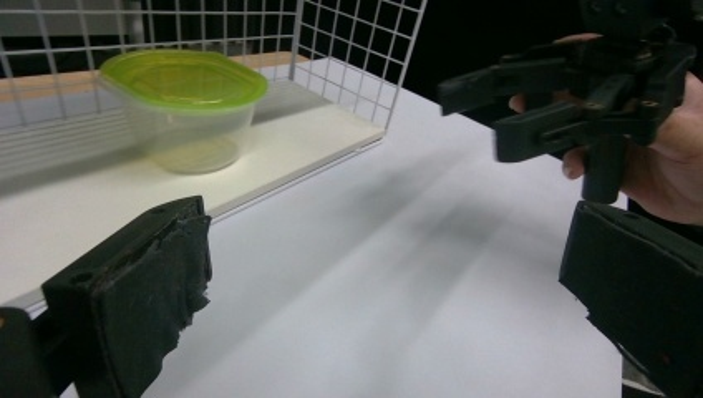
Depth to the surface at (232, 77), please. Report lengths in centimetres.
In camera coordinates, the surface at (232, 77) has a depth of 28.4 cm.
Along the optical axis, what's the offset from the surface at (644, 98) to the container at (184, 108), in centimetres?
Depth-wise, the container at (184, 108) exceeds the surface at (644, 98) by 3.7 cm.
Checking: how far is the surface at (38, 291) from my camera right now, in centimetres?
The camera sees the surface at (38, 291) at a depth of 17.3 cm.
